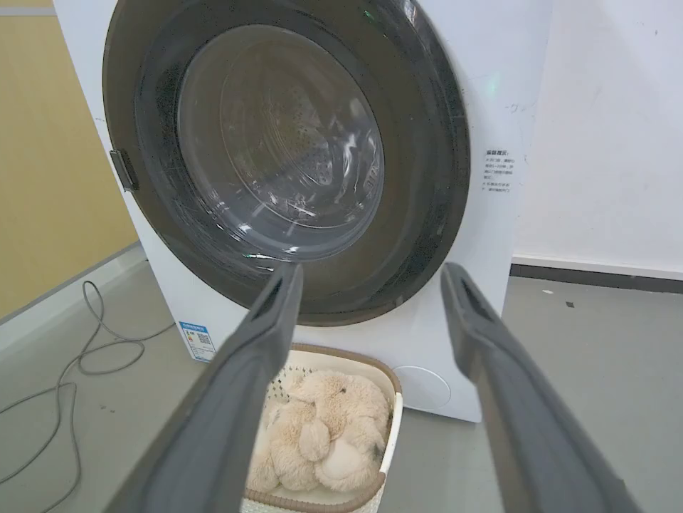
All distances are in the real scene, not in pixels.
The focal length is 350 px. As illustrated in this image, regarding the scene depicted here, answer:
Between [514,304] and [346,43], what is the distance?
2.511 feet

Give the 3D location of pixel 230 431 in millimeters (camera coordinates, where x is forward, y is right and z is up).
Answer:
(65, -20, -32)

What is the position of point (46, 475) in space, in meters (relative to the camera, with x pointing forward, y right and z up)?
(0.625, -0.524, -0.389)

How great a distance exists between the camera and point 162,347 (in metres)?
0.888

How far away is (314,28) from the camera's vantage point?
13.65 inches

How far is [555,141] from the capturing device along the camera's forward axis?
75.7cm

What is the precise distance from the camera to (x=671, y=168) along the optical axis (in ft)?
2.290

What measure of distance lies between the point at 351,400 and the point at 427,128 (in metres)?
0.386

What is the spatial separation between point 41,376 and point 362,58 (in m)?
1.008

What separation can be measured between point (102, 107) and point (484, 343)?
621 mm

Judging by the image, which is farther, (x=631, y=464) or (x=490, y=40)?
(x=631, y=464)

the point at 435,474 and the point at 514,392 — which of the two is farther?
the point at 435,474

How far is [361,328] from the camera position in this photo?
56.1cm

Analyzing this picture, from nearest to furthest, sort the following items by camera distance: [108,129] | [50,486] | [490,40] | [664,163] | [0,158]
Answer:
[490,40]
[108,129]
[50,486]
[664,163]
[0,158]

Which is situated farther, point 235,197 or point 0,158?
point 0,158

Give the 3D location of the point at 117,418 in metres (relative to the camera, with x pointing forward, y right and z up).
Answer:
(0.719, -0.450, -0.327)

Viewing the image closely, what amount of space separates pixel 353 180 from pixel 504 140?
201mm

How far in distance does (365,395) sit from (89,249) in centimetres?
102.8

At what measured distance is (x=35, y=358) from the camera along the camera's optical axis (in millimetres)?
904

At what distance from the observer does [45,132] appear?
0.946m

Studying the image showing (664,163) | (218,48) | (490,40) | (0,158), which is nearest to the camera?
(490,40)

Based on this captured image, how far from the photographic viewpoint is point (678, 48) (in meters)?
0.599

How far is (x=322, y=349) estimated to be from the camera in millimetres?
608
